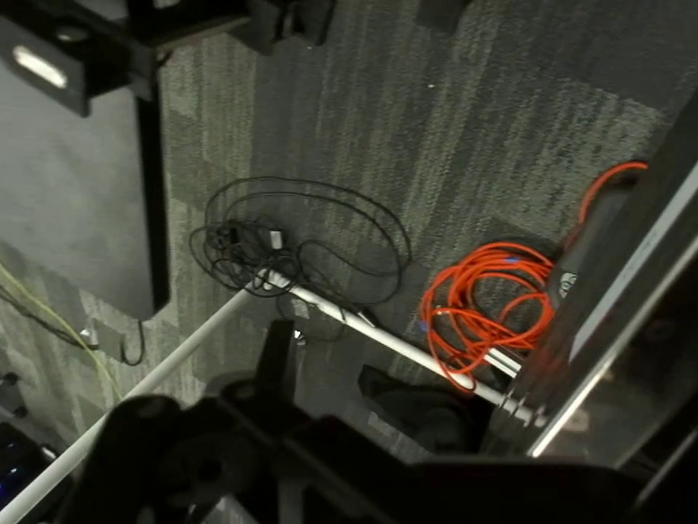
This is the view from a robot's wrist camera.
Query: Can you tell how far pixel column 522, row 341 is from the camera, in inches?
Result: 45.1 inches.
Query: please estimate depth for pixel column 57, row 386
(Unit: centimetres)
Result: 259.0 centimetres.
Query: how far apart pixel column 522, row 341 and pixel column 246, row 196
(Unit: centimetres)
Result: 74.8 centimetres.
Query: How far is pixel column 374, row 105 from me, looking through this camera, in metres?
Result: 1.067 metres.
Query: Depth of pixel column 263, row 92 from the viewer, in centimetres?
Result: 116.7 centimetres.
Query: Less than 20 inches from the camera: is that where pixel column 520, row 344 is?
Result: No.
